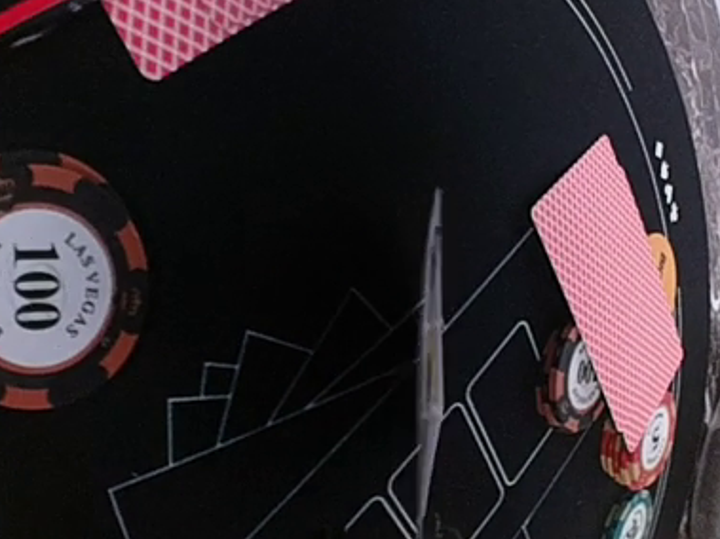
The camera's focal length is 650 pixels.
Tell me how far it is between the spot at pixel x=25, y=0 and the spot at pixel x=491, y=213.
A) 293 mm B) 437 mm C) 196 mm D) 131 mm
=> D
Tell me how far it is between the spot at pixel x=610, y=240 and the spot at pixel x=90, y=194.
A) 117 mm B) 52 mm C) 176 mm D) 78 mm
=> C
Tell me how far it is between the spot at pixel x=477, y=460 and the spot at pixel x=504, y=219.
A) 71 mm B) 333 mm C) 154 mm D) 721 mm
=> A
